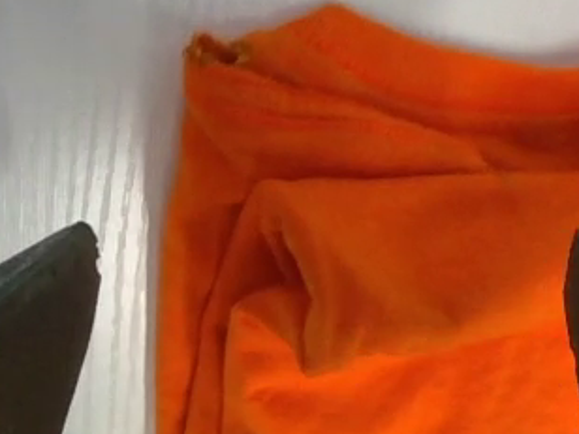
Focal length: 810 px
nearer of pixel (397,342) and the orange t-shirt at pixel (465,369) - Pixel (397,342).
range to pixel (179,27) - 173 mm.
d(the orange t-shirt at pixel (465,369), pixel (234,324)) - 76 mm.
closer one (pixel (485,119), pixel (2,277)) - Pixel (2,277).
